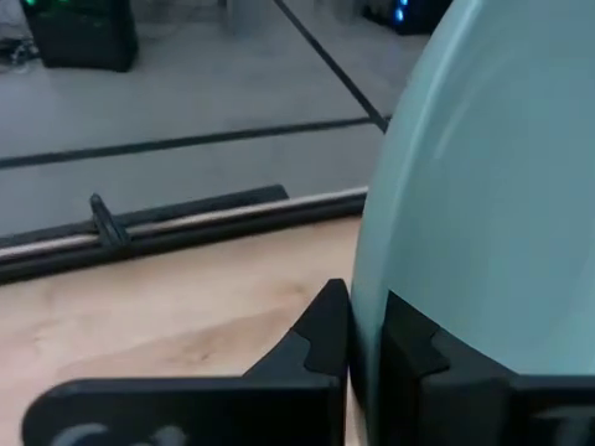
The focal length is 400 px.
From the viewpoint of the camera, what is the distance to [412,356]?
0.064 meters

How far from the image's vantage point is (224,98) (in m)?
2.404

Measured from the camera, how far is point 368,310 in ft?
0.269

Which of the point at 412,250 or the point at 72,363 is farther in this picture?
the point at 72,363

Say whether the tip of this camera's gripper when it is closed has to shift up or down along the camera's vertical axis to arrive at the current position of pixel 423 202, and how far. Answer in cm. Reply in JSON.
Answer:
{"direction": "up", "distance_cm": 2.6}

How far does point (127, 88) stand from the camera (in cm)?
237.5

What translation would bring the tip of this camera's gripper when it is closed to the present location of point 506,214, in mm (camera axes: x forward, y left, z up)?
(30, -59, 23)

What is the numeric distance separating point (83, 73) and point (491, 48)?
2.804m

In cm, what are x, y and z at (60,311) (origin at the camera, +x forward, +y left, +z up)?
(36.9, 21.5, -8.0)

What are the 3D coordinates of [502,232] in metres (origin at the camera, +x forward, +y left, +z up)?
(0.139, -0.073, -0.003)

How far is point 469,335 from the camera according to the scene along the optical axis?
0.136 meters

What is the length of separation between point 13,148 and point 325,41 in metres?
2.268

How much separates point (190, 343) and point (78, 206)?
1.555 metres

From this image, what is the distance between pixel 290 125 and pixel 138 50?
4.191ft

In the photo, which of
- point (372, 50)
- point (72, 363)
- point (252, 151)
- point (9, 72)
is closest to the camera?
point (72, 363)

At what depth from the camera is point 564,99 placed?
13.7 cm

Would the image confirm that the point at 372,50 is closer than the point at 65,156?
No

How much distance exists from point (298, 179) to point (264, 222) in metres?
1.508

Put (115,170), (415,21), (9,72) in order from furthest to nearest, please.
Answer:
(415,21) → (9,72) → (115,170)

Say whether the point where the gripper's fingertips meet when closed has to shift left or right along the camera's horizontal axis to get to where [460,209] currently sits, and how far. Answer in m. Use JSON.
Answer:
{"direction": "right", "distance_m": 0.037}

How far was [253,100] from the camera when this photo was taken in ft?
7.967

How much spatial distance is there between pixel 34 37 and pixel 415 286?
3.034m

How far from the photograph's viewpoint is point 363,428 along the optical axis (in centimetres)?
8.3

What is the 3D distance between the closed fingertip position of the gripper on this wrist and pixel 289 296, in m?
0.300

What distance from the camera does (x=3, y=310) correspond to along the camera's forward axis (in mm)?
365

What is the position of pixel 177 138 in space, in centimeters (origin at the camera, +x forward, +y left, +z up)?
(208.6, 61.0, 43.5)
